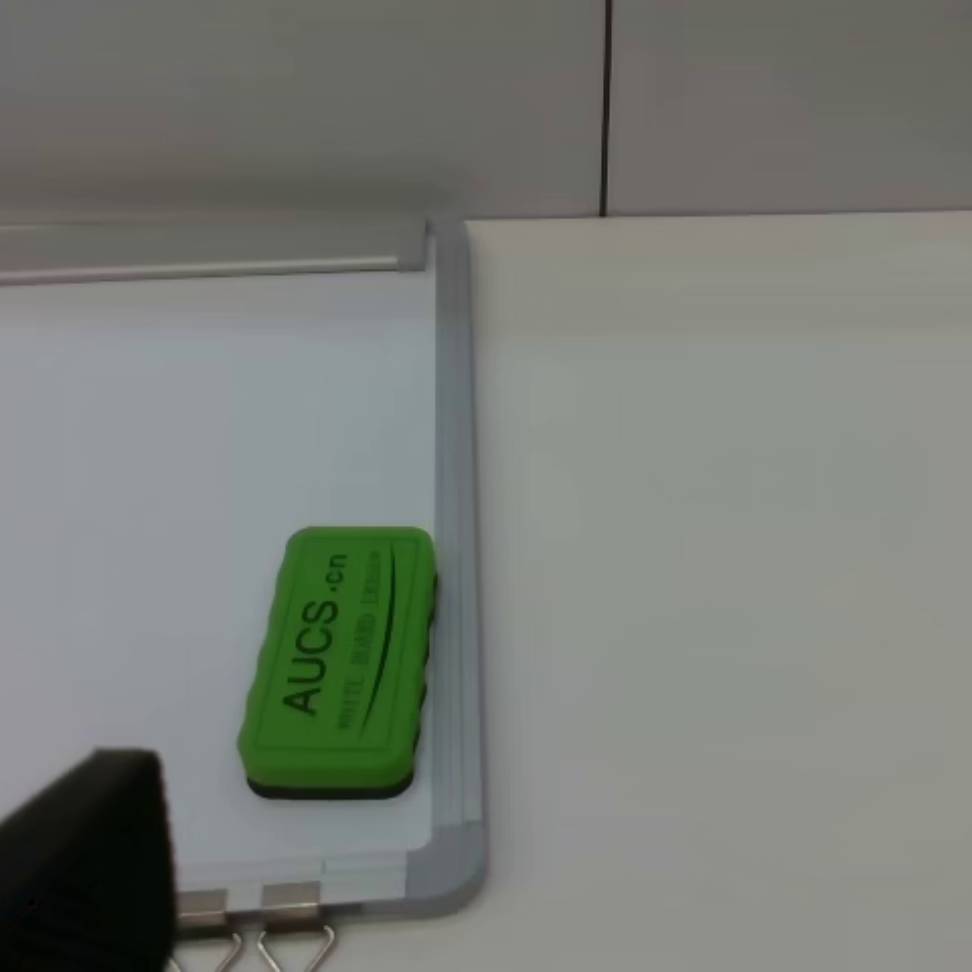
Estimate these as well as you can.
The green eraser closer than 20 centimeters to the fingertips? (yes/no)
no
